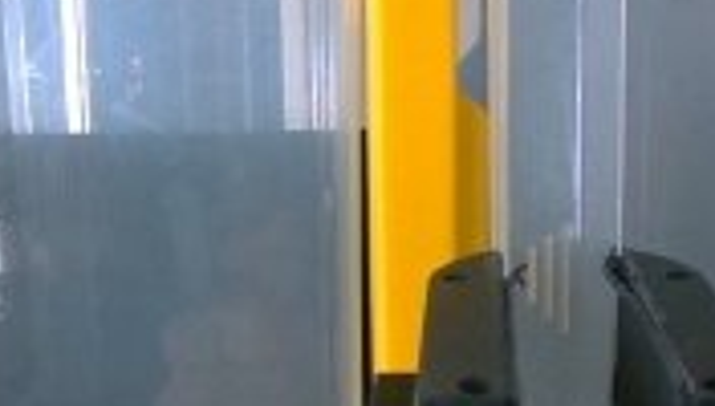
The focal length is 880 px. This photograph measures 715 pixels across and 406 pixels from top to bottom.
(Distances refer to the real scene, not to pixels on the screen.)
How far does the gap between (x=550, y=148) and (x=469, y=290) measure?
18 mm

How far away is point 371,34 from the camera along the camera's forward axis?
4.79 inches

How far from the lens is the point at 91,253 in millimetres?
190

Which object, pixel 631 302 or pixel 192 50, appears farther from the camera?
pixel 192 50

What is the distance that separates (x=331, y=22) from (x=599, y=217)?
0.347ft

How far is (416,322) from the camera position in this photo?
0.107 meters

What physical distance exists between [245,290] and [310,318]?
15mm

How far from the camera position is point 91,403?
0.632ft

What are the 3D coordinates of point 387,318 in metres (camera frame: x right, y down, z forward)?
(0.004, 0.014, 0.106)

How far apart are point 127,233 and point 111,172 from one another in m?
0.013

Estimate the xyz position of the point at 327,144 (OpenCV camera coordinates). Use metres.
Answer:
(-0.006, -0.012, 0.189)

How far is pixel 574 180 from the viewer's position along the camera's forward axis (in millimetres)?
93

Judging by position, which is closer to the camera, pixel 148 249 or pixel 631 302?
pixel 631 302

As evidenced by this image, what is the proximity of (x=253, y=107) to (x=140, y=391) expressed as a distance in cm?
6.5

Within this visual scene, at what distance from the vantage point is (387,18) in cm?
12.1

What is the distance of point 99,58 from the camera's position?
0.609 ft

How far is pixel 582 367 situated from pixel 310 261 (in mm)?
103

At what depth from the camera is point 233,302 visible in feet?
0.630

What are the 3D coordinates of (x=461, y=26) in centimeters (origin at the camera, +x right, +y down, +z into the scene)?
(1.5, -2.4, 12.4)

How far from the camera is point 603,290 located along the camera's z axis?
0.306ft
